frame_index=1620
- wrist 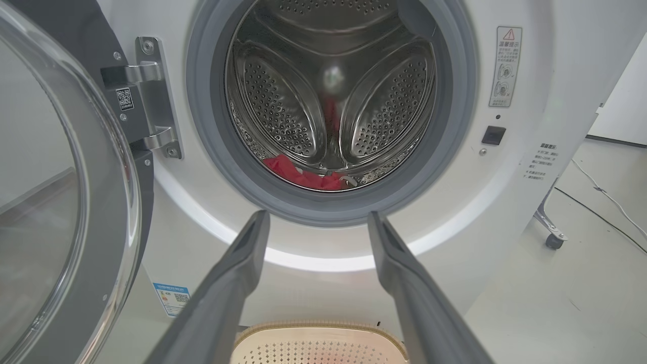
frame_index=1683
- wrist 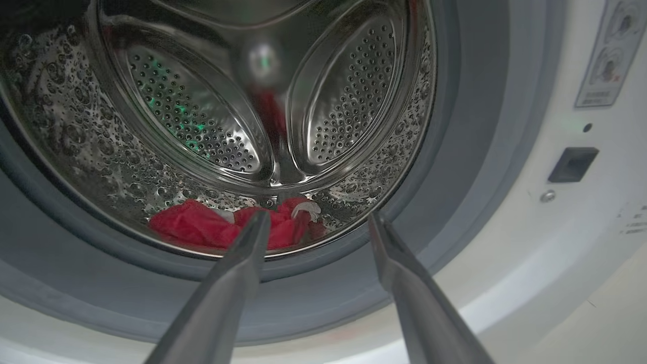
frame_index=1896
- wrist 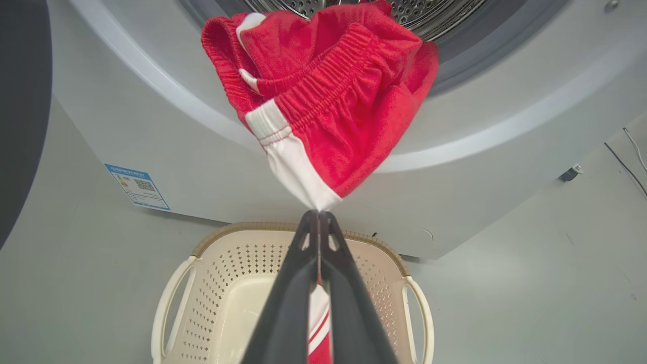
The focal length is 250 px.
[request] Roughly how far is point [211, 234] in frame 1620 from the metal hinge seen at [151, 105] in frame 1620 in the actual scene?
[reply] Around 19.5 cm, point to point.
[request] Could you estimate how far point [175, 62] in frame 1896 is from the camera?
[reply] Estimated at 24.1 cm.
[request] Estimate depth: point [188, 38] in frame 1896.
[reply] The camera is 22.6 cm from point [188, 38] in frame 1896.
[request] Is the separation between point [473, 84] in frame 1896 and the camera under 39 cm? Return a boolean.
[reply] True
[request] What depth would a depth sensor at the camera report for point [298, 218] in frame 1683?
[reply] Roughly 38.2 cm from the viewpoint.
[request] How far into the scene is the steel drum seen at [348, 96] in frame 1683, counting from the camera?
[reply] That's 46.2 cm.
